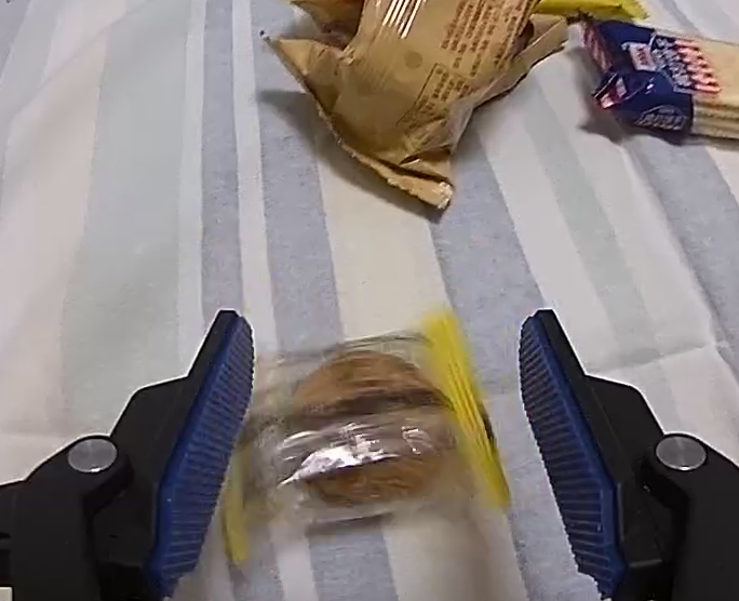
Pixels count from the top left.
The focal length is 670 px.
Of the spot at pixel [236, 368] and the spot at pixel [292, 211], nearest the camera position is the spot at pixel [236, 368].
The camera's distance to the spot at pixel [615, 505] comes out to 7.4 centimetres.
From where the picture was taken, the spot at pixel [522, 185] is about 21.8 centimetres away.
The depth at the spot at pixel [402, 311] is 19.2 centimetres.
The distance from the camera to the spot at pixel [339, 537] is 16.1 centimetres.
The spot at pixel [19, 108] and the spot at pixel [236, 368] are 17.1 centimetres apart.
In camera coordinates, the spot at pixel [19, 108] has a depth of 22.1 centimetres.
